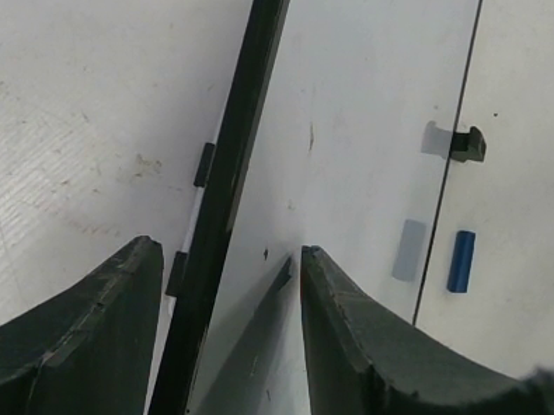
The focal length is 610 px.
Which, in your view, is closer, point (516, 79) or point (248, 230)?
point (248, 230)

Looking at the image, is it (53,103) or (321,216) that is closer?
(321,216)

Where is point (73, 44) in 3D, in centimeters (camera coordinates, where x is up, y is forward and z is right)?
(9.2, 33.3, -11.4)

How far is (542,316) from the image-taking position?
443 mm

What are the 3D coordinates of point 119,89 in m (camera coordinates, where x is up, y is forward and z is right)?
(0.068, 0.342, -0.090)

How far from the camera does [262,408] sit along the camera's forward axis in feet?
0.487

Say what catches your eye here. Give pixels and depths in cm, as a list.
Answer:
- small blue cap [460,261]: 41.2 cm

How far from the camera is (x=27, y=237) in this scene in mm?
324

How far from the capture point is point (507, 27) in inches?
17.18

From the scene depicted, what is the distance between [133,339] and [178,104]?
10.12 inches

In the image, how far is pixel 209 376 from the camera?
117 millimetres

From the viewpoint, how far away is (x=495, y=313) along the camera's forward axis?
1.406 ft

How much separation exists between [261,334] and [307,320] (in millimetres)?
22

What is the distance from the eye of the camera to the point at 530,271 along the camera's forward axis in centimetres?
44.0

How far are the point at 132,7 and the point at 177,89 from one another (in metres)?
0.053

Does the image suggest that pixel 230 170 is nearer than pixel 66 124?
Yes

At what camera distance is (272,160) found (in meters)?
0.130

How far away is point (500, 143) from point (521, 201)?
0.144 ft
